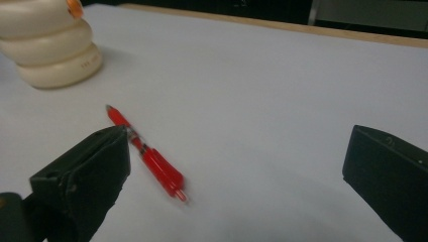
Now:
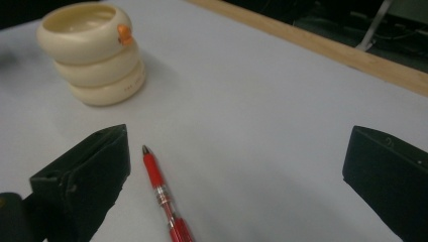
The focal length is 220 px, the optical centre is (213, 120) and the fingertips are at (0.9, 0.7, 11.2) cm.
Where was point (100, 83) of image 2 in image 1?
[51, 59]
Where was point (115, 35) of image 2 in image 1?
[64, 6]
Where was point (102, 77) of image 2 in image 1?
[53, 51]
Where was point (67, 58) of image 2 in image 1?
[10, 31]
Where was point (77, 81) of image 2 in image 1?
[22, 58]
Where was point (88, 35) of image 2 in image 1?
[32, 5]
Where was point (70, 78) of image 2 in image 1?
[14, 55]
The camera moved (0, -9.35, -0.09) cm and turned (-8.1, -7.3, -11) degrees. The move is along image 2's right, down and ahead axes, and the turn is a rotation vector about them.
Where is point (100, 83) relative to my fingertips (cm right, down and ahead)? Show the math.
Same point in image 1: (51, 59)
Lens distortion: small
Corrected for the turn = (51, 59) rotated by (8.1, 7.3, 11) degrees = (100, 3)
Shift in y = 3 - 83 = -80 px
Pixels from centre = 3 - 120 = -117 px
Depth = (focal length · move down - pixels from centre · move ahead) / shift = (220 · (-9.35) - (-117) · (-0.09)) / (-80) = (-2057 - 10.53) / (-80) = -2067.53 / (-80) = 25.8 cm
Right of the camera ≈ -13.3 cm
Down from the camera ≈ -4.5 cm
Offset = (right, down, depth) - fingertips = (-13.3, -4.5, 25.8) - (0.9, 0.7, 11.2) = (-14.2, -5.2, 14.6) cm
Would closing now pinch that exact spot? no
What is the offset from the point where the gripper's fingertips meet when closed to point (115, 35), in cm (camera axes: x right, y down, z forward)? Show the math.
Same point in image 1: (64, 6)
Lens distortion: small
Corrected for the turn = (64, 6) rotated by (8.1, 7.3, 11) degrees = (117, -52)
Shift in y = -52 - 35 = -87 px
Pixels from centre = -52 - 120 = -172 px
Depth = (focal length · move down - pixels from centre · move ahead) / shift = (220 · (-9.35) - (-172) · (-0.09)) / (-87) = (-2057 - 15.48) / (-87) = -2072.48 / (-87) = 23.8 cm
Right of the camera = (x - centre x) · depth / focal length = (115 - 213) · 23.8 / 220 = -10.6 cm
Down from the camera = (y - centre y) · depth / focal length = (35 - 120) · 23.8 / 220 = -9.2 cm
Offset = (right, down, depth) - fingertips = (-10.6, -9.2, 23.8) - (0.9, 0.7, 11.2) = (-11.5, -9.9, 12.6) cm
Would closing now pinch that exact spot? no
